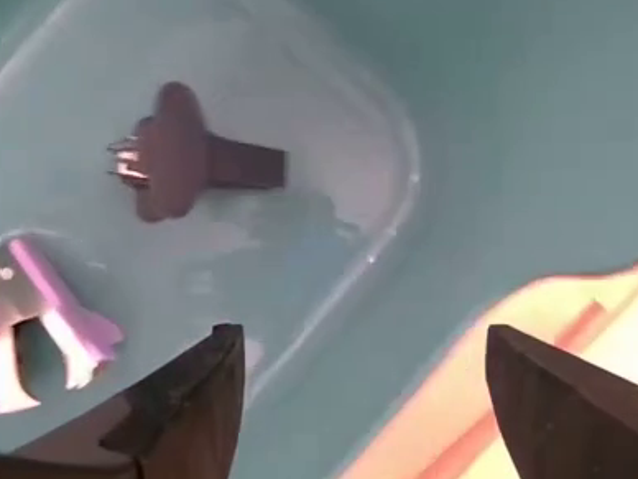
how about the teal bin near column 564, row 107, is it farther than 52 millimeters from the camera yes
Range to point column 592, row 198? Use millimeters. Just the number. 104
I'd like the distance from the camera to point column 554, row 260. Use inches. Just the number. 4.3
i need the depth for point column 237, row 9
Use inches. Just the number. 7.4
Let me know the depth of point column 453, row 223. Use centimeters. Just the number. 17.6
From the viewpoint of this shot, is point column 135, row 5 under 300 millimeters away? yes
